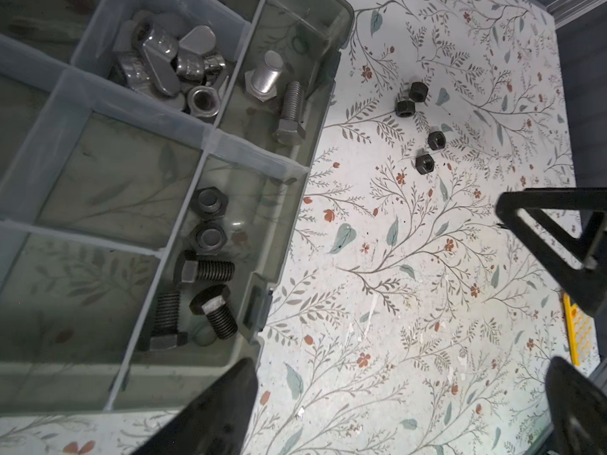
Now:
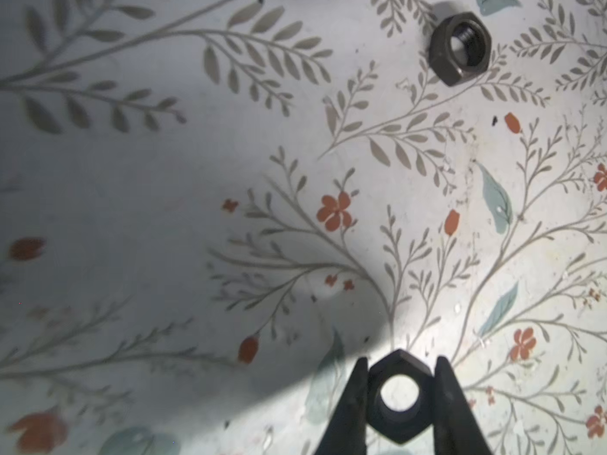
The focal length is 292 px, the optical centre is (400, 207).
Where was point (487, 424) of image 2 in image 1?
[436, 271]
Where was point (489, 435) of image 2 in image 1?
[437, 275]
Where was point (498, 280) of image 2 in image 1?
[443, 218]
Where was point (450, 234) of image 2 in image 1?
[429, 196]
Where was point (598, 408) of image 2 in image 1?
[475, 284]
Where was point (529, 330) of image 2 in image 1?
[451, 240]
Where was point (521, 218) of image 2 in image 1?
[450, 199]
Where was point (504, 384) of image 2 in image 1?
[442, 257]
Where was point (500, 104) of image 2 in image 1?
[446, 159]
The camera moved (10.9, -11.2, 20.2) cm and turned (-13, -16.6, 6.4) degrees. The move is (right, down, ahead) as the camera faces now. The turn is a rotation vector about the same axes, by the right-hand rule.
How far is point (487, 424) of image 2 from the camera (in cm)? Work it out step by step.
Match in image 1: (436, 271)
Lens distortion: small, but non-square pixels can throw off triangulation
Depth ≈ 13.4 cm
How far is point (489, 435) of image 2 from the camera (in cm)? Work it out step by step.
Match in image 1: (437, 275)
Lens distortion: small, but non-square pixels can throw off triangulation
Depth ≈ 13.5 cm
